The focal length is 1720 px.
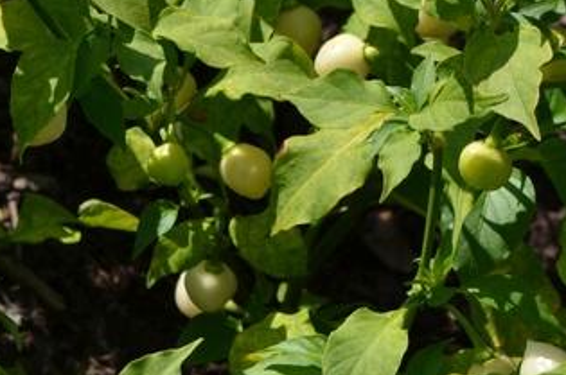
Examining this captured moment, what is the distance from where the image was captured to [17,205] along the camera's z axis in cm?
388

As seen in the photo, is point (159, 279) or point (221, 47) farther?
point (159, 279)

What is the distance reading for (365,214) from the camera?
157 inches

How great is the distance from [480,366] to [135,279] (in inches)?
40.6

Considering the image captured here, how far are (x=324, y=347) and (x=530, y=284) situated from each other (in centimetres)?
50

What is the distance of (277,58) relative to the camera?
3.08 metres

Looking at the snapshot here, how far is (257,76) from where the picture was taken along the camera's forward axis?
2884 mm

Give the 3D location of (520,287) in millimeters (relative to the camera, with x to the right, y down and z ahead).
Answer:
(410, 174, 2985)

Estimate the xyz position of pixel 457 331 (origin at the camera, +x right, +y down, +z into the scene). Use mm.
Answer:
(387, 319, 3839)

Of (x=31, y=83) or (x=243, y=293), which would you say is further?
(x=243, y=293)

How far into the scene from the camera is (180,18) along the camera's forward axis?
299cm

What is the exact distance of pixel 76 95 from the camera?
3073 millimetres

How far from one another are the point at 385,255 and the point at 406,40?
3.12 ft

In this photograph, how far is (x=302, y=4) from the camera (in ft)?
12.1

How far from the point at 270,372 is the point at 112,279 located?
92 centimetres

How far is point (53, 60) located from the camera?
3.06 meters

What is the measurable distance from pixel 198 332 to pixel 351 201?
1.37 feet

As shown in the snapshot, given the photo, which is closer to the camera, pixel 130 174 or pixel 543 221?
pixel 130 174

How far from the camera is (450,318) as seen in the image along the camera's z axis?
12.8 feet

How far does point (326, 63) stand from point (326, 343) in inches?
23.8

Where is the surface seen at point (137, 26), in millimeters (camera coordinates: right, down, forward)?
(-247, -275, 2918)
